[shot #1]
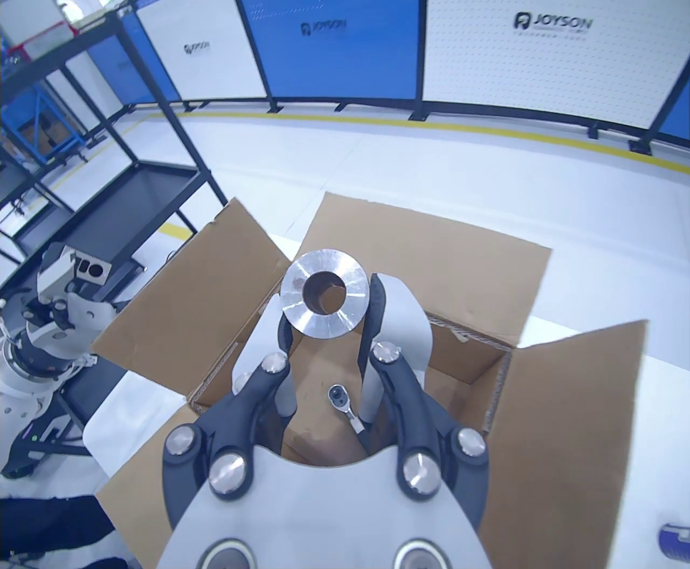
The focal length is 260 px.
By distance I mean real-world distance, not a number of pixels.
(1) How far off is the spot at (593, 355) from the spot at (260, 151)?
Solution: It comes to 2485 millimeters.
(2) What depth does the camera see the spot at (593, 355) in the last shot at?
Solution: 180 millimeters or so.
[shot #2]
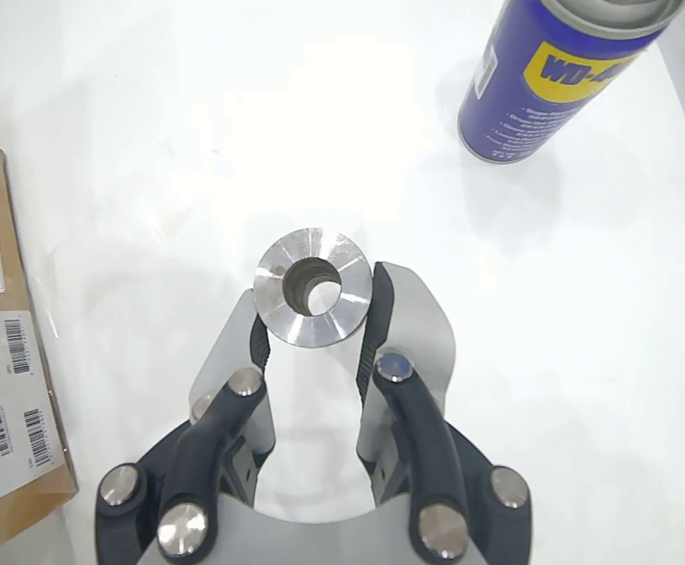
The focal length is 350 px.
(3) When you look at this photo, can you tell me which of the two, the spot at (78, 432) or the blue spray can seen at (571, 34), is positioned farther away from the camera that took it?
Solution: The spot at (78, 432) is deeper.
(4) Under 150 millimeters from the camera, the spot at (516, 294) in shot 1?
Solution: No.
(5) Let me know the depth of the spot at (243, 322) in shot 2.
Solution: I'd estimate 106 millimeters.
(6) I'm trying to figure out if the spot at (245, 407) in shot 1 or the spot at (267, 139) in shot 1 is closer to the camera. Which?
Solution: The spot at (245, 407) in shot 1 is in front.
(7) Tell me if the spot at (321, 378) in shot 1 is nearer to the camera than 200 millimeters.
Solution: No.
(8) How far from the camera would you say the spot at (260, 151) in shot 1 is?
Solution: That's 2179 millimeters.
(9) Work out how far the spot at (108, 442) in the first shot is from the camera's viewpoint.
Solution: Looks like 485 millimeters.
